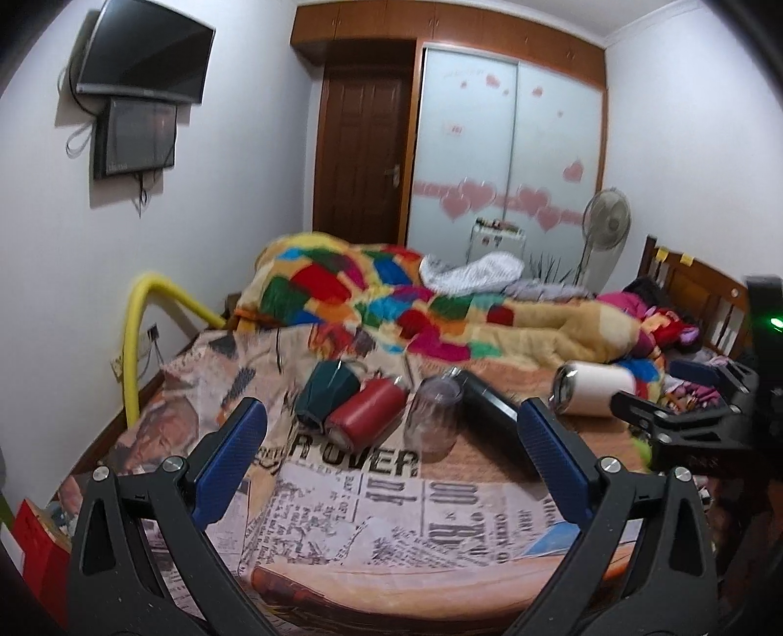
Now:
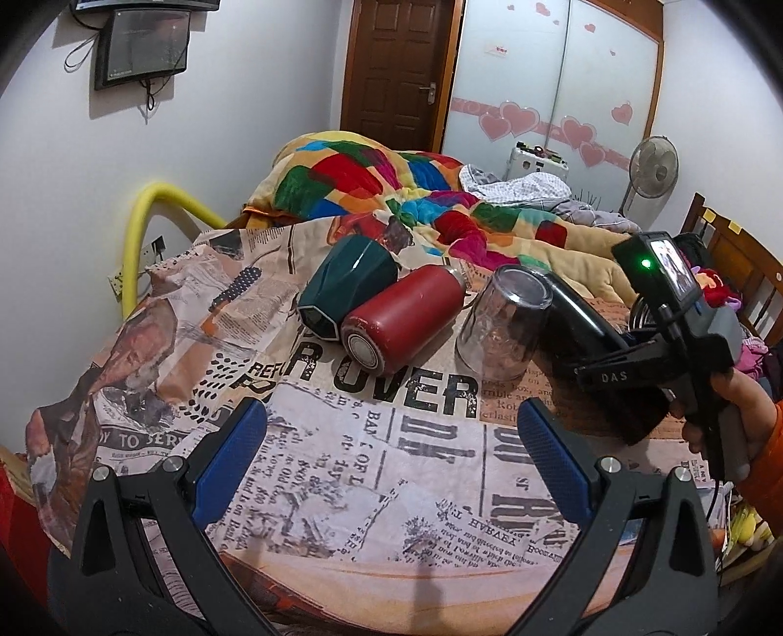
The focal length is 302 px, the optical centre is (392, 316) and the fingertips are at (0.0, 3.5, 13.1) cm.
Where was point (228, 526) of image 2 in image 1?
[260, 550]
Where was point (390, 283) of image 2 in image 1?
[355, 393]
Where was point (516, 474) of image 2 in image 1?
[446, 511]
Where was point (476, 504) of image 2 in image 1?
[418, 529]
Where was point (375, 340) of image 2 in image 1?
[346, 432]
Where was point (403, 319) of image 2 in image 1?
[364, 417]
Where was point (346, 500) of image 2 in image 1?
[335, 529]
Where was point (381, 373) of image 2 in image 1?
[352, 452]
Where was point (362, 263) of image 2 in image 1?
[336, 379]
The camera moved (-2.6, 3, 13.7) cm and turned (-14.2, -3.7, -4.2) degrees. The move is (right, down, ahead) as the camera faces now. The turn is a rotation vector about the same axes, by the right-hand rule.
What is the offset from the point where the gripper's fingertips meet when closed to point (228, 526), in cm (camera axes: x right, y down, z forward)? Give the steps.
Match in image 1: (260, 550)
Lens distortion: too large to triangulate
Depth ≈ 14.3 cm
Right of the camera ≈ -11.0 cm
Down from the camera ≈ 14.2 cm
Offset = (right, down, depth) − fingertips = (-11.0, 14.2, 14.3) − (0.0, 3.5, 13.1) = (-11.0, 10.7, 1.2) cm
Between the fingers? no
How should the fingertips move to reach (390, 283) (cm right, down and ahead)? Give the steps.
Match in image 1: (355, 393)
Lens distortion: too large to triangulate
Depth ≈ 27.8 cm
Right of the camera = (x − centre x) × depth / focal length = (390 − 392) × 27.8 / 302 = -0.2 cm
Down from the camera = (y − centre y) × depth / focal length = (283 − 316) × 27.8 / 302 = -3.0 cm
Offset = (right, down, depth) − fingertips = (-0.2, -3.0, 27.8) − (0.0, 3.5, 13.1) = (-0.2, -6.5, 14.7) cm
Between the fingers? no
